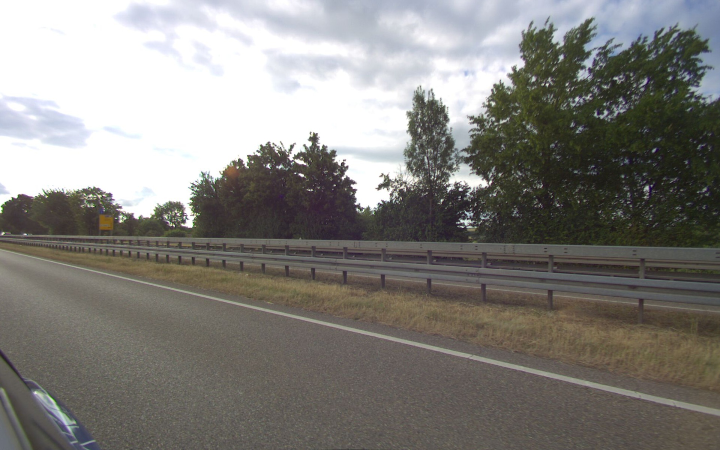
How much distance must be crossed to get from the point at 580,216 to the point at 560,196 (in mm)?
1213

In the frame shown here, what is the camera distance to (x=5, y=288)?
32.9 feet

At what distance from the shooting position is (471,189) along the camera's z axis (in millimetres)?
21616

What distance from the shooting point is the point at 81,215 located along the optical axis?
7327cm

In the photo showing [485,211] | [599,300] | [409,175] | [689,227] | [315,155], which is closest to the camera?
[599,300]

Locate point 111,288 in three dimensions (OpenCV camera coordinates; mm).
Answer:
(-6227, 1621, 9571)

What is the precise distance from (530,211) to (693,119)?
6.85 metres

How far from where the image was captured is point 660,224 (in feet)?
50.1

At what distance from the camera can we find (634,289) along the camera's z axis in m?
5.89

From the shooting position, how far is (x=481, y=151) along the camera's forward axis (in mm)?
19239

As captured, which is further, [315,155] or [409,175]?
[315,155]

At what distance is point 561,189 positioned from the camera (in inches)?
687

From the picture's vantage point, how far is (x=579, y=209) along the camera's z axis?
17.1 m

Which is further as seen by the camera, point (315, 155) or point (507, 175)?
point (315, 155)

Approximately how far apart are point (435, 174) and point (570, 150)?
677cm

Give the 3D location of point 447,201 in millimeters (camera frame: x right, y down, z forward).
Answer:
(5326, -1226, 21329)

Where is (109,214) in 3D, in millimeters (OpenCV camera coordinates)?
(-44755, -1702, 68332)

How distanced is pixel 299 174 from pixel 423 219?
1570cm

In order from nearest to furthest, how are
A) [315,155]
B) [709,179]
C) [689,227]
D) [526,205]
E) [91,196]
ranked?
[709,179] < [689,227] < [526,205] < [315,155] < [91,196]

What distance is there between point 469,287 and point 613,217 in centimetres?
1110

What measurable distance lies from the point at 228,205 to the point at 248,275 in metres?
25.0

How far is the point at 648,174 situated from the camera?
14.6m

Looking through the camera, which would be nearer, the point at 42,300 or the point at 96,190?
the point at 42,300
